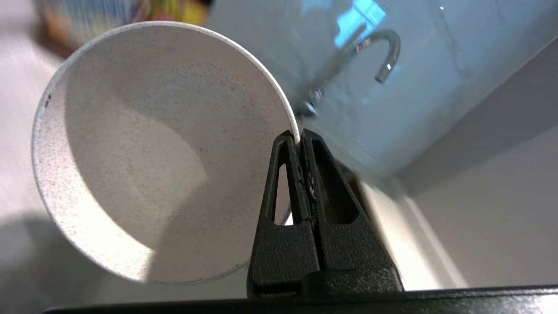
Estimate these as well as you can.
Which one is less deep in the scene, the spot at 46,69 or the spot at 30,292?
The spot at 30,292.
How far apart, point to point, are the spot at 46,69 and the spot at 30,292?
0.287 meters.
